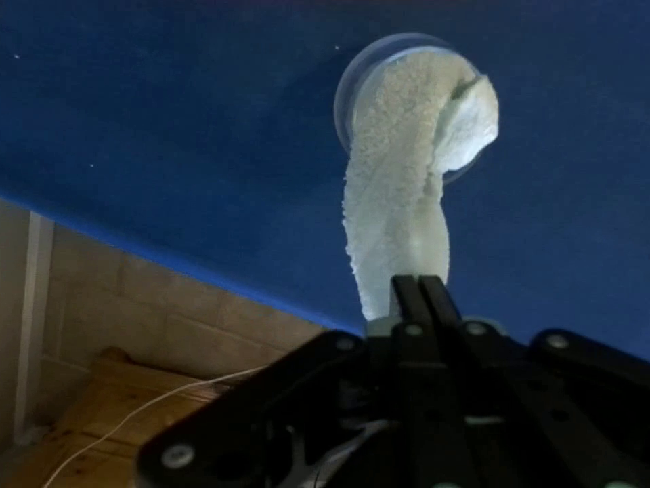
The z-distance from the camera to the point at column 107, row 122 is 0.366 meters.
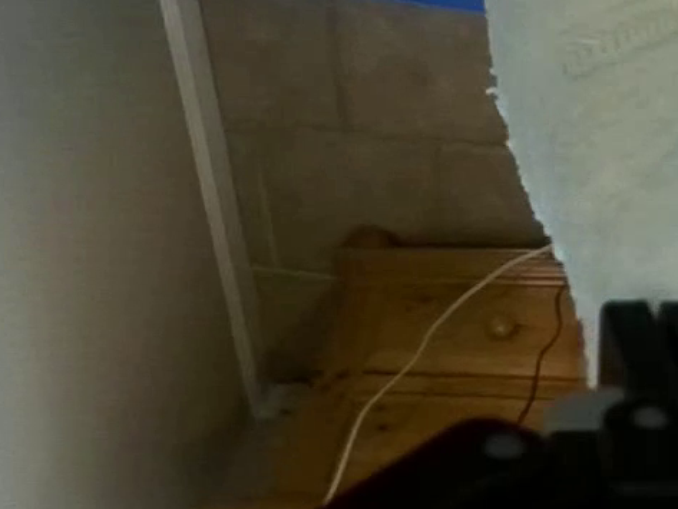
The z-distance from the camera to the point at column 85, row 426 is 1.465 meters.
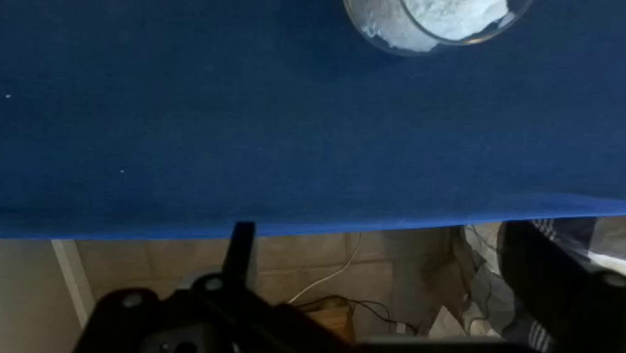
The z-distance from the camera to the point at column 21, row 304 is 1.086 meters.
